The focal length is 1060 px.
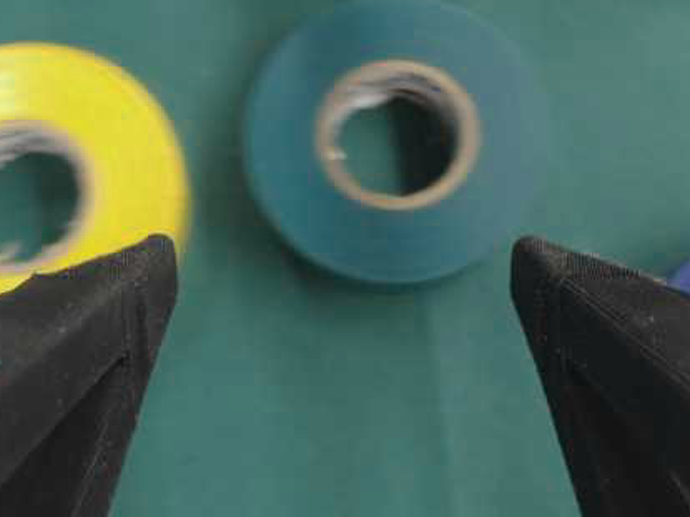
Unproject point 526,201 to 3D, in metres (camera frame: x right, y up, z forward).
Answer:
(0.042, 0.013, 0.244)

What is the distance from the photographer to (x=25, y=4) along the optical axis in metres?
0.265

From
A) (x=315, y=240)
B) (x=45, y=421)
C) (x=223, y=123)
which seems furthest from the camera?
(x=223, y=123)

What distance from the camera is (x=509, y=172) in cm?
24.5

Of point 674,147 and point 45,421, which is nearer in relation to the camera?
point 45,421

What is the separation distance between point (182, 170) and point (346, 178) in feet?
0.142

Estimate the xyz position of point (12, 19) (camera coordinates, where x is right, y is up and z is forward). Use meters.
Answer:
(-0.084, 0.061, 0.264)

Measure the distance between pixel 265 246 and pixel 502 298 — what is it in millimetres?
59

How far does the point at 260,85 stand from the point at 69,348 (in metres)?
0.140

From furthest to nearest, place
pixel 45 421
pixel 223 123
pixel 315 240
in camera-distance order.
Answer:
pixel 223 123, pixel 315 240, pixel 45 421

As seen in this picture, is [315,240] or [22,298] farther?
[315,240]

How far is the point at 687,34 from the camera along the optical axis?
0.274 m

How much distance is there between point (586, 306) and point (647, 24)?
0.526 feet

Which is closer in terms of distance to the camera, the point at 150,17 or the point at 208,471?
the point at 208,471

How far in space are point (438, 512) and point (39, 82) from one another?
13.6 cm

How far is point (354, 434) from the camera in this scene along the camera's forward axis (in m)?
0.248

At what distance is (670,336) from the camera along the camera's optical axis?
4.54 inches

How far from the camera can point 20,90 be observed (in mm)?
242

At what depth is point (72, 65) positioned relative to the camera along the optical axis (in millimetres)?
244

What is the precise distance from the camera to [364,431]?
9.79 inches

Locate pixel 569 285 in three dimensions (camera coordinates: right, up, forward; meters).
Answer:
(0.030, -0.004, 0.143)

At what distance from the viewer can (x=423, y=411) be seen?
250 millimetres

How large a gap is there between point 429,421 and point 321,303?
3.8 centimetres
